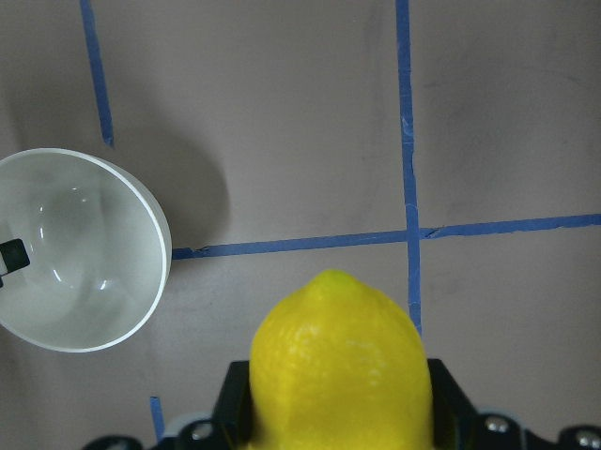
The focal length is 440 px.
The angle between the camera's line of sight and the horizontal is 77 degrees.
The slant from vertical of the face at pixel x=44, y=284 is 22 degrees.
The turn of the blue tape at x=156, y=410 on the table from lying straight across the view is 86 degrees.
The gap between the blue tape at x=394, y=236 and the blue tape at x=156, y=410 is 0.14 metres.
